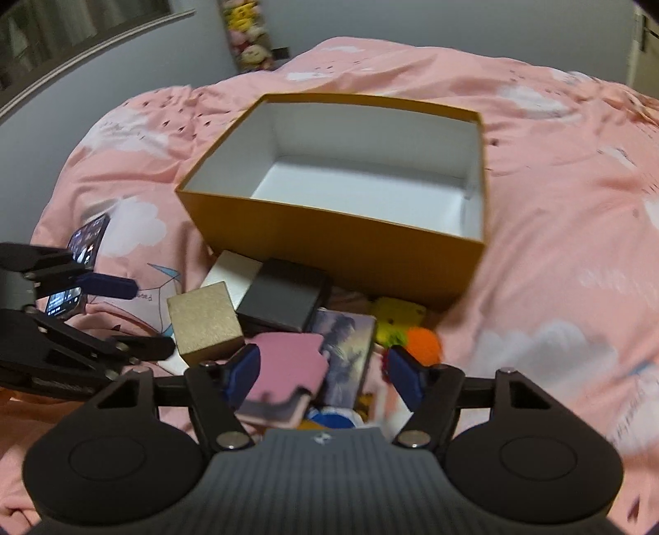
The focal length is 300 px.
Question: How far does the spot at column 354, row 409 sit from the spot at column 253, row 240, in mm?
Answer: 193

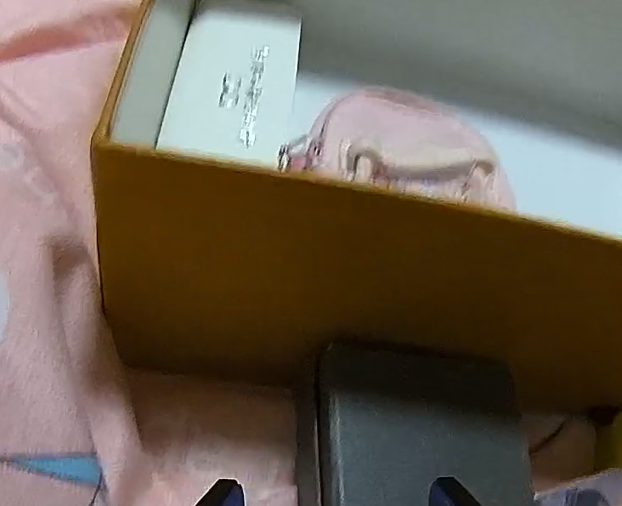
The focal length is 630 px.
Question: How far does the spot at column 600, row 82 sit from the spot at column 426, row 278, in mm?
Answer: 268

